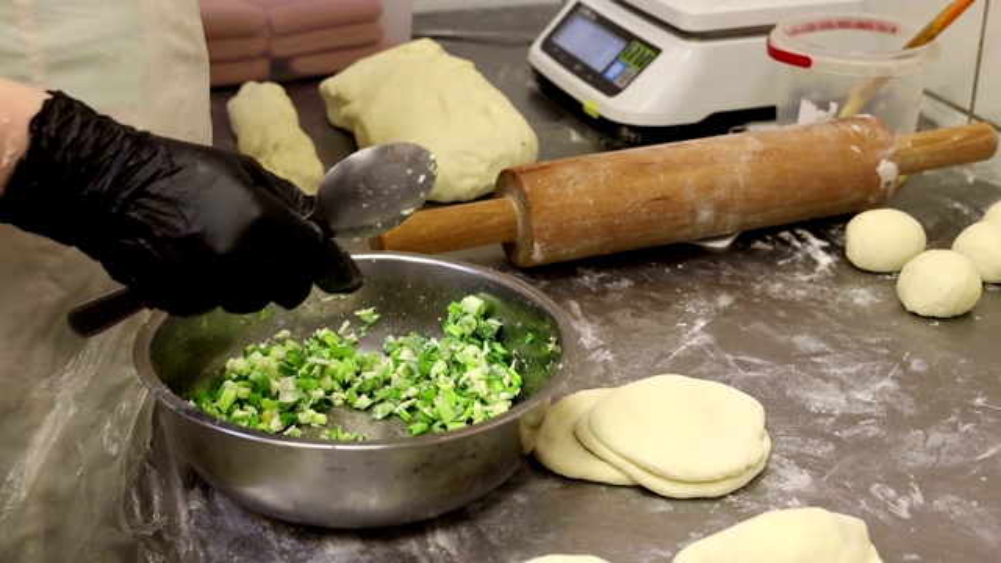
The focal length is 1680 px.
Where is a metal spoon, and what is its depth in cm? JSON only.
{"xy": [335, 211], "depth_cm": 84.1}
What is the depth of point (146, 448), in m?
0.916
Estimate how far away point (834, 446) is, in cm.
90.8
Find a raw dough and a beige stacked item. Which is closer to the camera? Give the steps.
Raw dough: at (432, 114), depth ≈ 119.8 cm
Beige stacked item: at (657, 435), depth ≈ 87.5 cm
Depths: 87.5 < 119.8
Closer to the camera: beige stacked item
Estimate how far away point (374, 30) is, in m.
1.388
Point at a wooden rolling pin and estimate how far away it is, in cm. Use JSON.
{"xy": [690, 191], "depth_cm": 107.6}
